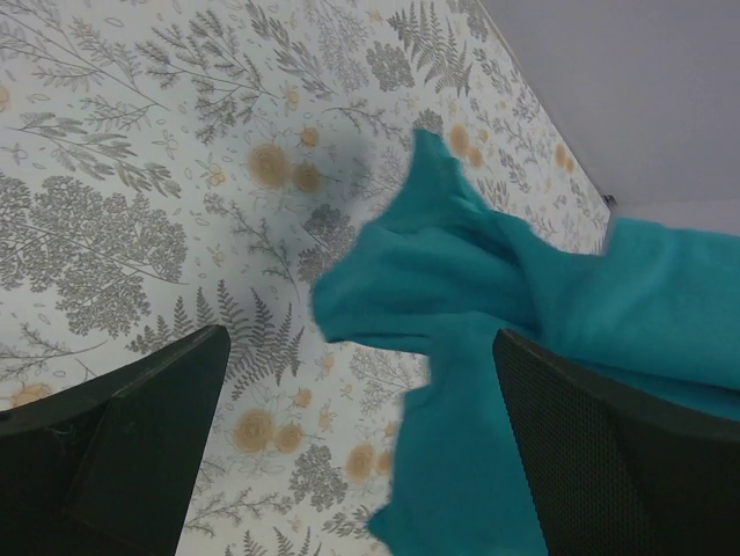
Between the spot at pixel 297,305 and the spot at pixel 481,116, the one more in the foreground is the spot at pixel 297,305.
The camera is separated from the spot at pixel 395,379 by 52.7 centimeters.
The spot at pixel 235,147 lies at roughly 38.0 centimeters from the camera.
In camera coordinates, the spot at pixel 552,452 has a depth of 10.4 centimeters.
